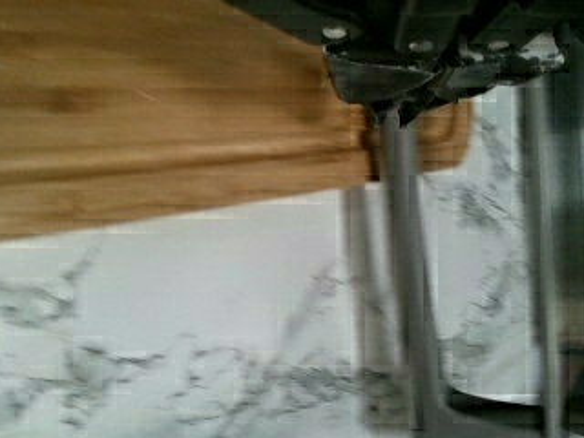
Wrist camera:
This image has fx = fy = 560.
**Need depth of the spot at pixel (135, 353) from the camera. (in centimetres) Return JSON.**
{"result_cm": 19.0}

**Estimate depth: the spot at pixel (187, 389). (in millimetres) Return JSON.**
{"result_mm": 204}

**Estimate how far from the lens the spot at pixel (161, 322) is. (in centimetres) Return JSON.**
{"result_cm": 19.7}

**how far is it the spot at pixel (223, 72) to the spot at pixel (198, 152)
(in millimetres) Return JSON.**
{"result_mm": 29}

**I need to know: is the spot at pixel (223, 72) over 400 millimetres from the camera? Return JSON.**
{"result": false}

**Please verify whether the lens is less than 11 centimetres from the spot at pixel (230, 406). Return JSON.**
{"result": false}

